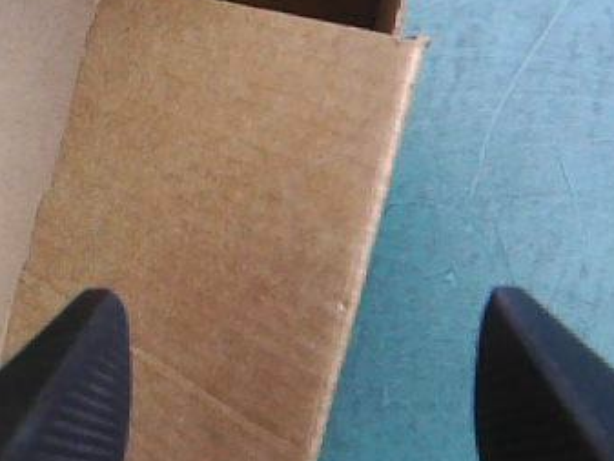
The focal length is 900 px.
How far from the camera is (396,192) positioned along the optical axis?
0.281 m

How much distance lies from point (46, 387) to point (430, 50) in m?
0.206

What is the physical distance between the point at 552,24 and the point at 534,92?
0.85 inches

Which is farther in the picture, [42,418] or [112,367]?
[112,367]

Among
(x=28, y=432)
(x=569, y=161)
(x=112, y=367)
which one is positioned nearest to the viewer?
(x=28, y=432)

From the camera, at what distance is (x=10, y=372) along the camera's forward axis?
9.7 cm

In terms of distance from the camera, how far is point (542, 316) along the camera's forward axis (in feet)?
0.367

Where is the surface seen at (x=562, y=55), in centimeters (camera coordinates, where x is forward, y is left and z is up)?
(27.6, -7.9, 5.4)

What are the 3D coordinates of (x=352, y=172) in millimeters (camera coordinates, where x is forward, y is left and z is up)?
(171, -9, 11)

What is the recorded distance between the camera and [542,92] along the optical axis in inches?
10.91

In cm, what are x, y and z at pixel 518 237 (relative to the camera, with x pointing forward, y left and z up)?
(28.2, -6.5, -0.2)

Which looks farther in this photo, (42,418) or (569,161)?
(569,161)

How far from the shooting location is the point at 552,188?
0.920 ft

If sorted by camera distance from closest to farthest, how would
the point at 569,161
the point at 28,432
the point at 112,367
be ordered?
1. the point at 28,432
2. the point at 112,367
3. the point at 569,161

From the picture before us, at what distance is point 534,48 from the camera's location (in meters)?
0.276

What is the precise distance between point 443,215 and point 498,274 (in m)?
0.024

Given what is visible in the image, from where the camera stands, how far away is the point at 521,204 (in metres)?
0.281

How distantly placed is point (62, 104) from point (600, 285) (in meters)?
0.175

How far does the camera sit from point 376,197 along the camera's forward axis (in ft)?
0.547

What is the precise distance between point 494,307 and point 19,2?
210mm

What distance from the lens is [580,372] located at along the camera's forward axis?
0.098m
